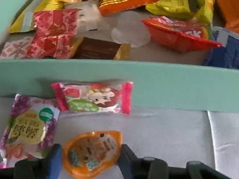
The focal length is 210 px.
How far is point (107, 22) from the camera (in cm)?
27.3
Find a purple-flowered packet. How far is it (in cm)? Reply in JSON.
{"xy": [29, 130], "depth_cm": 18.5}
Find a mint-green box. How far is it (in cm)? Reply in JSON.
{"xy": [167, 85], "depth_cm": 16.1}
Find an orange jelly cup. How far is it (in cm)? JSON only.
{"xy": [92, 153], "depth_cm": 14.2}
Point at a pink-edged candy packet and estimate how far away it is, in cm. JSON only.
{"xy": [93, 98], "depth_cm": 17.2}
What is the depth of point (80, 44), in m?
0.243
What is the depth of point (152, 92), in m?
0.173
